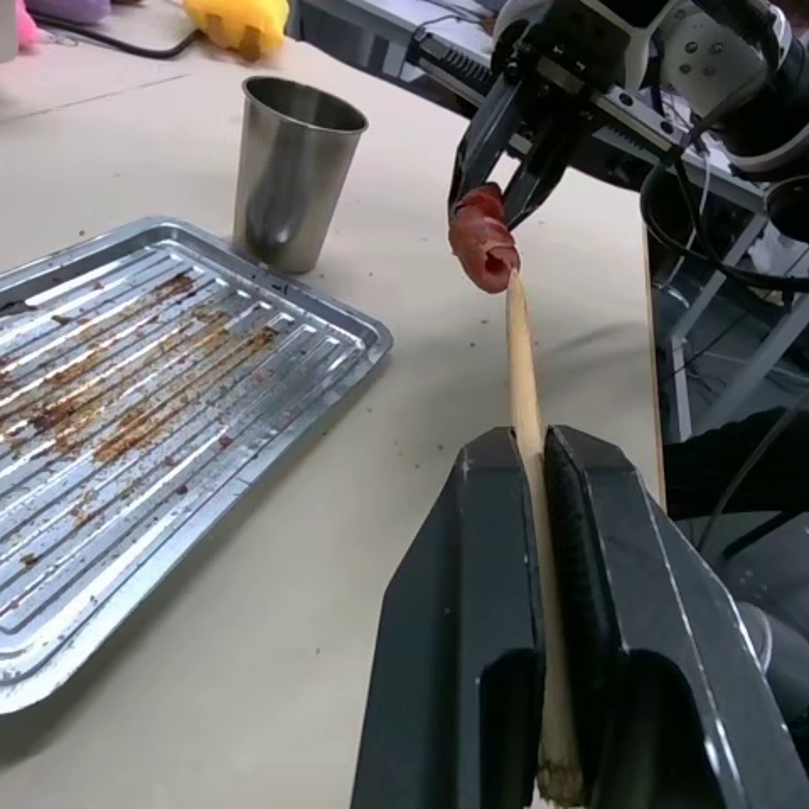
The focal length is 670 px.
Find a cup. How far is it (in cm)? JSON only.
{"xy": [295, 169], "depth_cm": 32.5}
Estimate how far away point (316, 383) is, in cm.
29.3
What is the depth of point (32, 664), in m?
0.170
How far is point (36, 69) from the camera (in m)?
0.450
